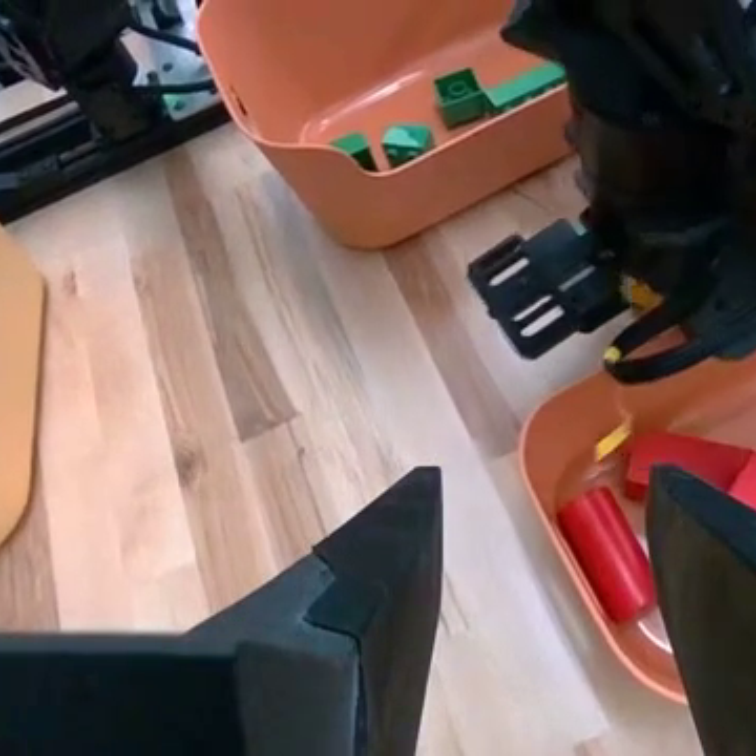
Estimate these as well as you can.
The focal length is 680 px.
**If you pan a magnifier downward starting at the photo's top edge, which of the green block at (402, 133) or the small red rectangular plastic block at (712, 460) does it pass over first?**
The green block.

**If the image were flipped only top to bottom, which side of the green block at (402, 133) would the small red rectangular plastic block at (712, 460) be on, left or right?**
Right.

**Trimming a strip off just one side edge, which side, right or left, would you crop to cut out the small red rectangular plastic block at (712, 460) but keep the green block at (402, 133)?**
Right.

